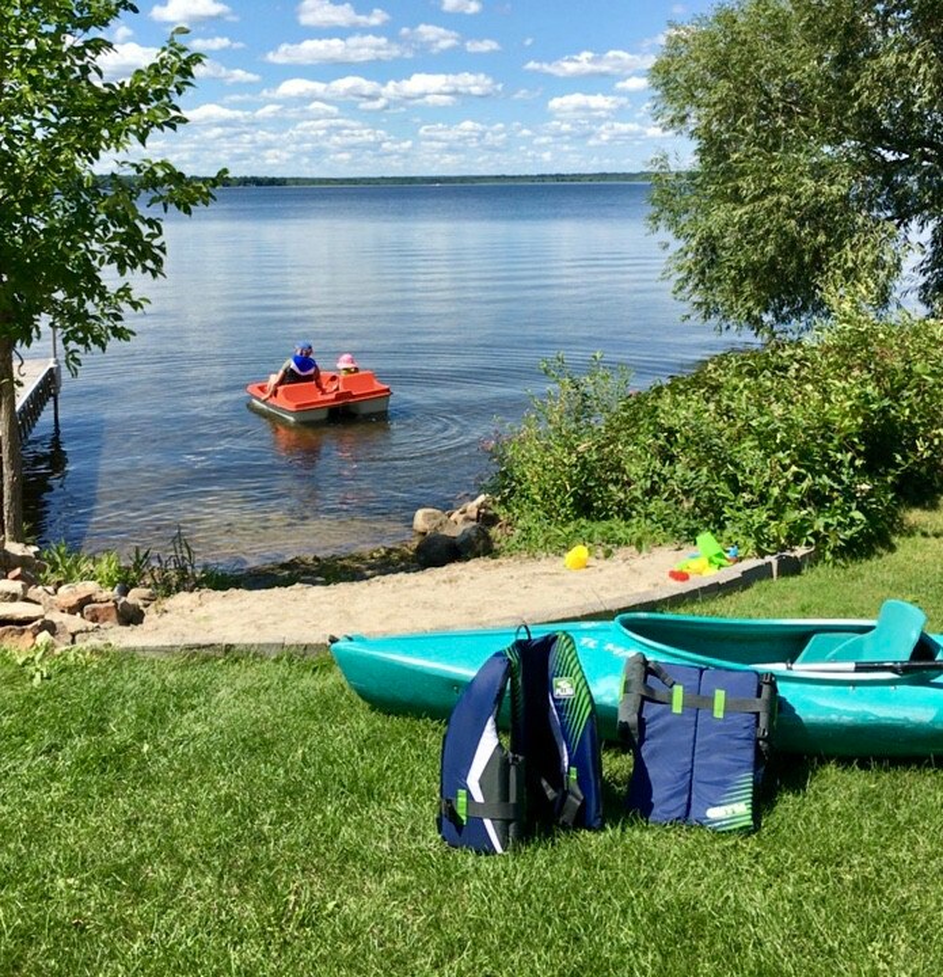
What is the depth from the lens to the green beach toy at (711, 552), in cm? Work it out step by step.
Edges: (700, 533), (727, 566)
Physical size across the view ≈ 34.4 cm
Apparent size = √((727 - 700)² + (566 - 533)²) = 43 px
Focal length ≈ 1100 px
Depth = focal length · physical size / apparent size = 1100 · 34.4 / 43 = 880.0 cm
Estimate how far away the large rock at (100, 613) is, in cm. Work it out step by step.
Edges: (81, 614), (118, 612)
Physical size across the view ≈ 26.2 cm
Apparent size = √((118 - 81)² + (614 - 612)²) = 37 px
Depth = focal length · physical size / apparent size = 1100 · 26.2 / 37 = 778.9 cm
